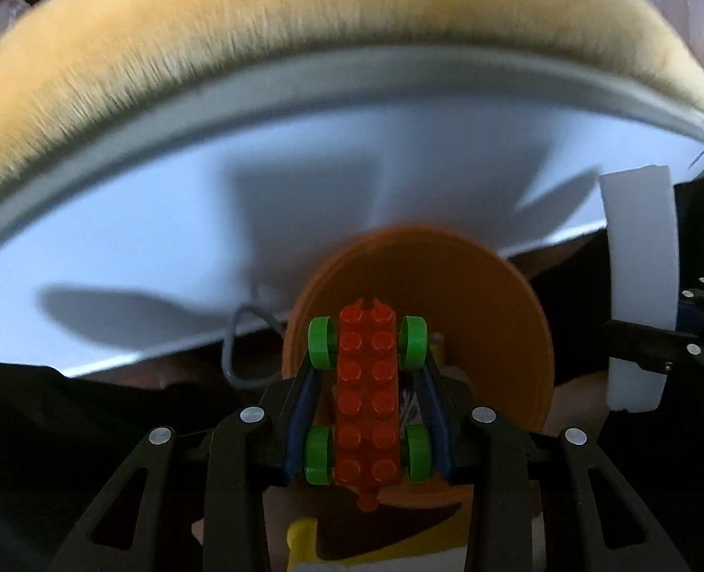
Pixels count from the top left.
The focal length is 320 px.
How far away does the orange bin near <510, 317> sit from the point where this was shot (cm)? Around 28.4 cm.
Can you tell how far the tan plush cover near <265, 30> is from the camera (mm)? 66 mm or so.
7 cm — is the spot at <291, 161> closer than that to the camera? No.
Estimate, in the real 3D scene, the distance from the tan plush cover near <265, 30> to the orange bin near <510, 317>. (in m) Around 0.304 m.
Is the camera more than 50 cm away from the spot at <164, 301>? No.
